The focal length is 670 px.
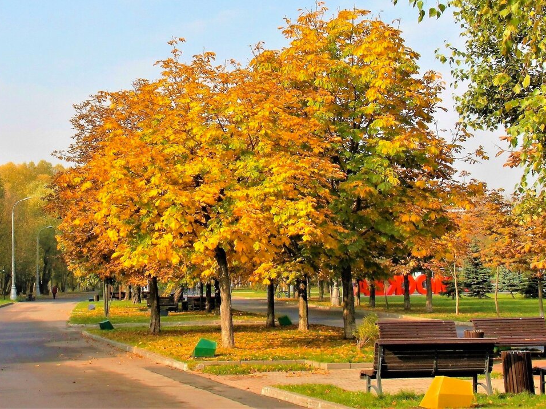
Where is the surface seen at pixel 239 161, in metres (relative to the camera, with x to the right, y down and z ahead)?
(-0.87, -1.12, 17.16)

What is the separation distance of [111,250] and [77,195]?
2.56 meters

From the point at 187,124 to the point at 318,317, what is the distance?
70.0ft

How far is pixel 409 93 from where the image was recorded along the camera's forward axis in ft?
61.8

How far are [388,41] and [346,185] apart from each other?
4.33 meters

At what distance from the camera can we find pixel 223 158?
57.3 feet

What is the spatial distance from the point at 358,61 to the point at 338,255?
5.90 metres

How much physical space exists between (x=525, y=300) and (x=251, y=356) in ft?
149

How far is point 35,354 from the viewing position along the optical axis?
18.7m

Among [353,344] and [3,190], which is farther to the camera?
[3,190]

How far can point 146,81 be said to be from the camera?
31422 millimetres

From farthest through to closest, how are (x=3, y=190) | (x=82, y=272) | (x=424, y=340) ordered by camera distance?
(x=3, y=190) > (x=82, y=272) > (x=424, y=340)

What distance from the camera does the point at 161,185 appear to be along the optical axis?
16675 millimetres

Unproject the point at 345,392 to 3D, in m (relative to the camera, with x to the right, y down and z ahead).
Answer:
(1.16, 3.03, 10.75)

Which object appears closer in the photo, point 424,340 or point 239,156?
point 424,340

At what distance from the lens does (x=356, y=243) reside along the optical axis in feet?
60.4

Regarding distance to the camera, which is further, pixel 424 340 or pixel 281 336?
pixel 281 336

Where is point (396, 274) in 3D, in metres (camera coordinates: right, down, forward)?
(7.74, 4.38, 42.13)

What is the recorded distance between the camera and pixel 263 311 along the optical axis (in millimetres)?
43933

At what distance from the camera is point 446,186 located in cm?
1982

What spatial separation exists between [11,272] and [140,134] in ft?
190

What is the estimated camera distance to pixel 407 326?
12.0 metres

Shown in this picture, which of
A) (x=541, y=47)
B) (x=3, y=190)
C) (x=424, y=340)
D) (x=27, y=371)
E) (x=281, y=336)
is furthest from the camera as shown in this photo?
(x=3, y=190)
